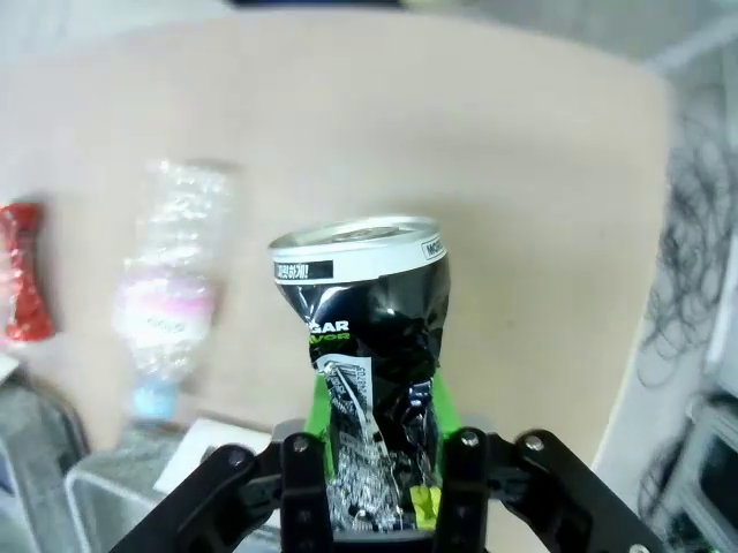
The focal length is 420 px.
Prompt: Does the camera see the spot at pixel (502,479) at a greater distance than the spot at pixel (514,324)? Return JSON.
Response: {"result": false}

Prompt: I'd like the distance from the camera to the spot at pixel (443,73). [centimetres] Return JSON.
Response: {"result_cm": 22.9}

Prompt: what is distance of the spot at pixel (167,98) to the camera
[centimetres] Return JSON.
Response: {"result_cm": 25.1}

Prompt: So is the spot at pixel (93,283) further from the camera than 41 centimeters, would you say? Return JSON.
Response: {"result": false}

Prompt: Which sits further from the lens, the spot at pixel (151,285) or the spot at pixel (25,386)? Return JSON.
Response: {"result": "spot at pixel (25,386)"}

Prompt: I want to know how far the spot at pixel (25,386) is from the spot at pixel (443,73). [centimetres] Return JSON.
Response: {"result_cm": 46.0}

